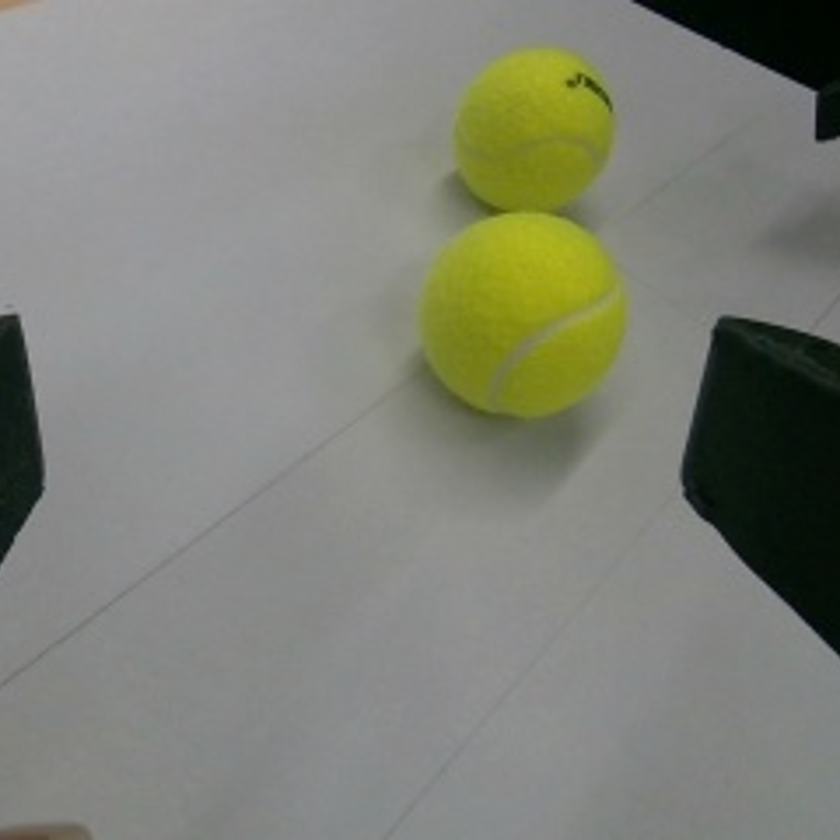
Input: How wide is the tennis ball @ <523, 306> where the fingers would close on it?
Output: Probably around 6.2 cm.
